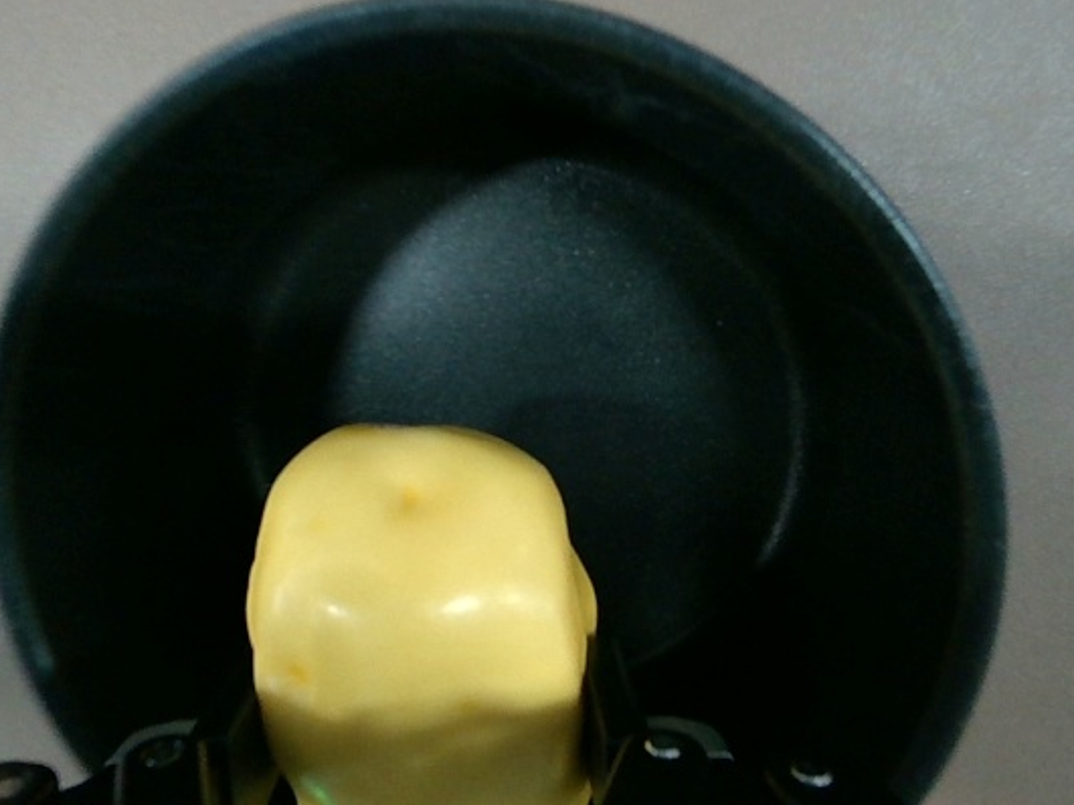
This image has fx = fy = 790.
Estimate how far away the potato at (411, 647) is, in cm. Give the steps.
True size ≈ 5.8 cm
Endpoints: (251, 647), (587, 647)
Size in the image = 587 - 251 = 336 px
Distance = focal length · true size / size in the image = 790 · 5.8 / 336 = 13.6 cm
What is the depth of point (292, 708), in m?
0.129
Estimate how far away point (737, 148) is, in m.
0.132
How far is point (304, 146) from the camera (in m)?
0.158
